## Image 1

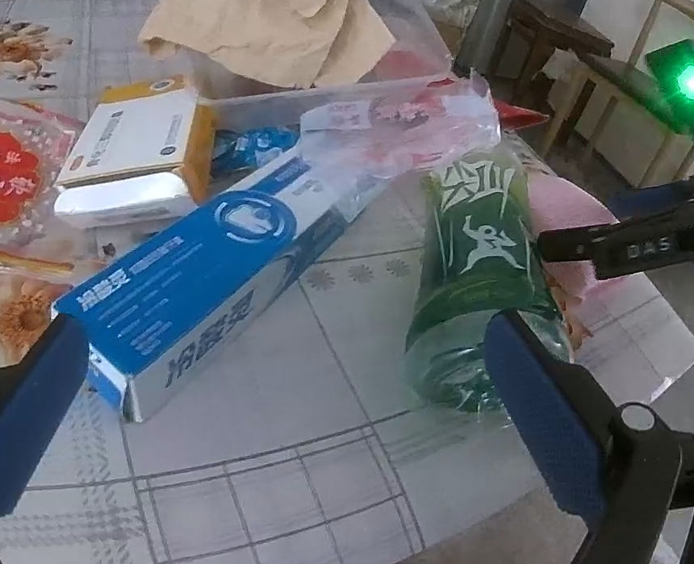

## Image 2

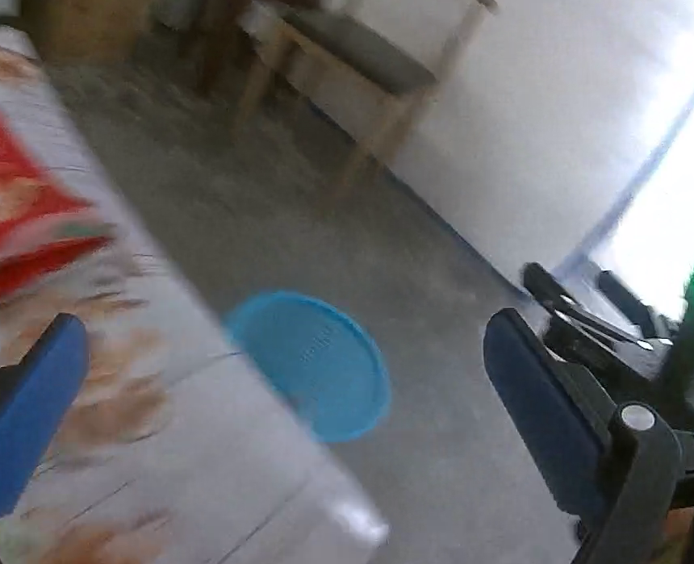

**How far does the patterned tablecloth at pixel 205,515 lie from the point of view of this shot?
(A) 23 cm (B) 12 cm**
A

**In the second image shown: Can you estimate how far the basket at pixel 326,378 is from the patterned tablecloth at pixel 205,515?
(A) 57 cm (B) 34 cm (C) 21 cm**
A

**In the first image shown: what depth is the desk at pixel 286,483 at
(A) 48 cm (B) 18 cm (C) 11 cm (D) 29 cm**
B

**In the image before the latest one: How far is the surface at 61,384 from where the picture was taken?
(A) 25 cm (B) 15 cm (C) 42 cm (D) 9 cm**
D

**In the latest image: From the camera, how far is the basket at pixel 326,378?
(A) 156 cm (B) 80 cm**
B

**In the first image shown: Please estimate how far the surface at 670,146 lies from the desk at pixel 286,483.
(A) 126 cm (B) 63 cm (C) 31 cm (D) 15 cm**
A

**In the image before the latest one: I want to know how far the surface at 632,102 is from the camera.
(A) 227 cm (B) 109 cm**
B

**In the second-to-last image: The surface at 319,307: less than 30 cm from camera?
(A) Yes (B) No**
A

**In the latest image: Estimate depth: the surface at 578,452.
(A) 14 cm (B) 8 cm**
B

